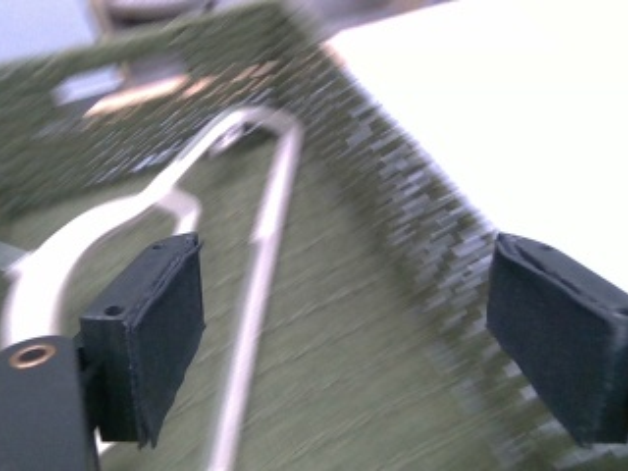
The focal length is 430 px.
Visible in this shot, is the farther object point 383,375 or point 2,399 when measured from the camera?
point 383,375

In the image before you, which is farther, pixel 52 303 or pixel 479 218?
pixel 52 303

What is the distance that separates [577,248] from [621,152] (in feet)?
0.43

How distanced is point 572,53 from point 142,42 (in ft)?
1.50

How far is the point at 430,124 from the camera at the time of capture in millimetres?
408

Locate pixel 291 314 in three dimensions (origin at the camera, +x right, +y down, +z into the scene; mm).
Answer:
(-15, 53, 286)

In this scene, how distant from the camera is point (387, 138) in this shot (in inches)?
9.34

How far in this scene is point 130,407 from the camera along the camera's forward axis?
0.220 feet

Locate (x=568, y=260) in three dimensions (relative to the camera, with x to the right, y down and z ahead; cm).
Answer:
(5.0, 0.5, 8.6)

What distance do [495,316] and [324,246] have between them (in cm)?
22.1

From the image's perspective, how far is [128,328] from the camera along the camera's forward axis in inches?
2.53

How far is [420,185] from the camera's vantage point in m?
0.22

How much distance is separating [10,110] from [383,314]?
0.29m

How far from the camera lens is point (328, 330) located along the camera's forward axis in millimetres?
279

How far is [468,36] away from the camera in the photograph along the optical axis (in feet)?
1.67

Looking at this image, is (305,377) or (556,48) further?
(556,48)

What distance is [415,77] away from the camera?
45.6 cm
